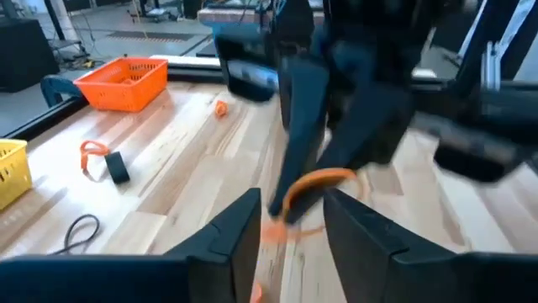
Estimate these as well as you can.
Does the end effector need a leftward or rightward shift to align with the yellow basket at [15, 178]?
Left

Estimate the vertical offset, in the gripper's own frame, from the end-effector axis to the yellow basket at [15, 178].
Down 7.4 cm

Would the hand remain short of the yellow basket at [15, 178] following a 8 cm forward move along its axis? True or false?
True

